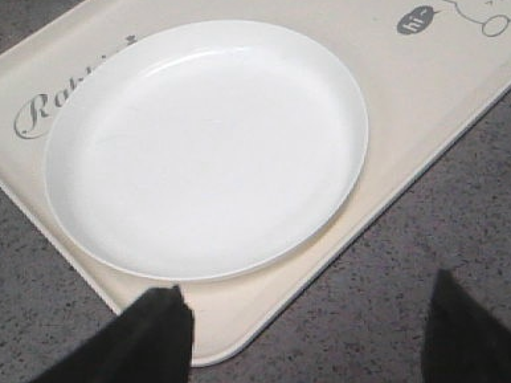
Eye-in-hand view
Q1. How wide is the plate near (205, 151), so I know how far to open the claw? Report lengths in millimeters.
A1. Approx. 180 millimetres

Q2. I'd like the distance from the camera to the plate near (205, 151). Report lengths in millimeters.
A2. Approx. 379 millimetres

